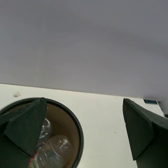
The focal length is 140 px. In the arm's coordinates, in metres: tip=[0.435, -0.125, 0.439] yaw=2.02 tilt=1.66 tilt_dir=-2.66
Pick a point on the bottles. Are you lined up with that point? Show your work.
Bottles: pixel (54, 151)
Where the gripper would land if lowered straight down: (48, 160)
Error right in the picture ≈ 0.007 m
Error up in the picture ≈ 0.020 m
Picture right, in the arm's axes = (cos(yaw), sin(yaw)) = (cos(2.02), sin(2.02)) = (-0.434, 0.901)
Picture up, in the arm's axes = (-sin(yaw), cos(yaw)) = (-0.901, -0.434)
Move = error right * picture right + error up * picture up = 0.007 * (-0.434, 0.901) + 0.020 * (-0.901, -0.434) = (-0.021, -0.002) m
Goal = tip + move = (0.435, -0.125) + (-0.021, -0.002) = (0.414, -0.127) m
Distance to move = sqrt((-0.021)^2 + (-0.002)^2) = 0.021 m
Lined up (within 0.02 m)? 0.021 >= 0.02, so no
